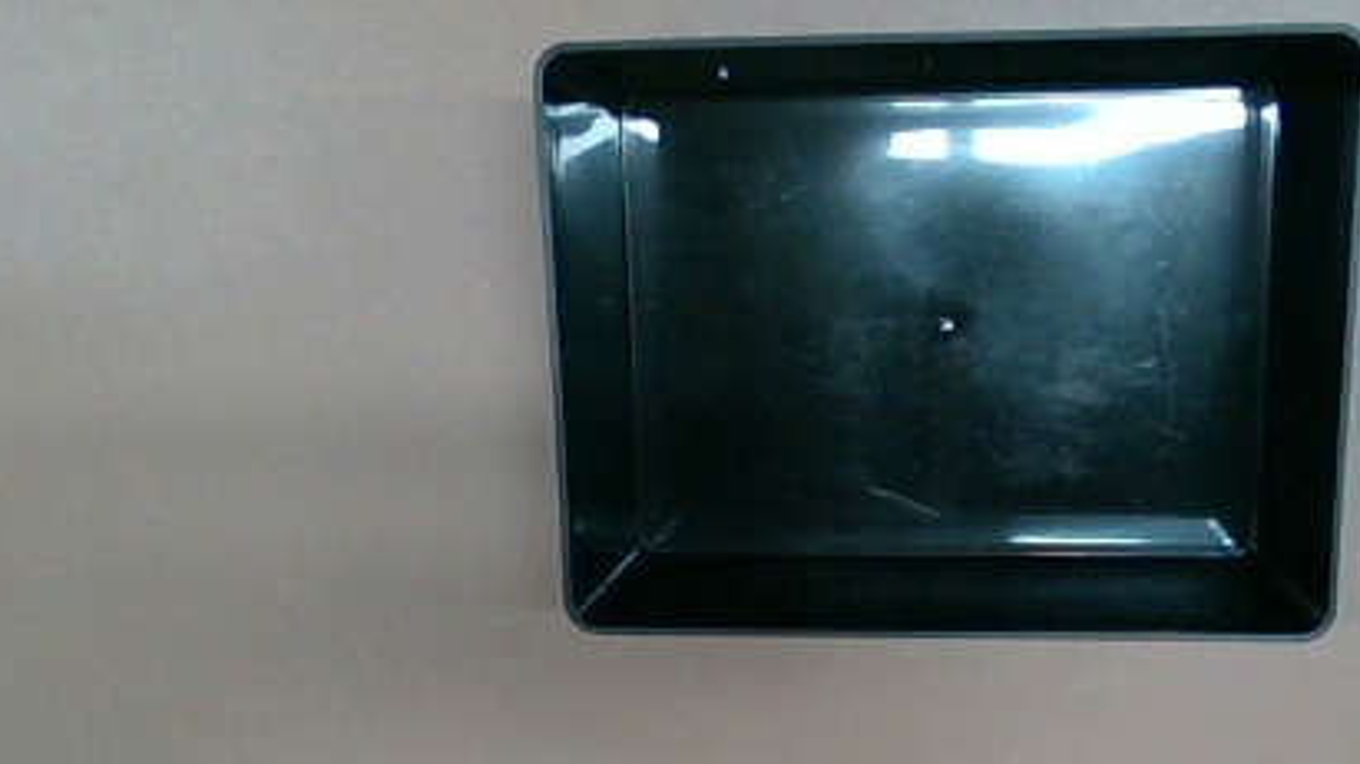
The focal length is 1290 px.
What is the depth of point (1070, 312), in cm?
60.0
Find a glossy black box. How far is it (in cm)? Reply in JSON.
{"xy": [954, 332], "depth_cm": 60.7}
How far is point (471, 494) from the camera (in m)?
0.645
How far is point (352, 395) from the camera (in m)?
0.639
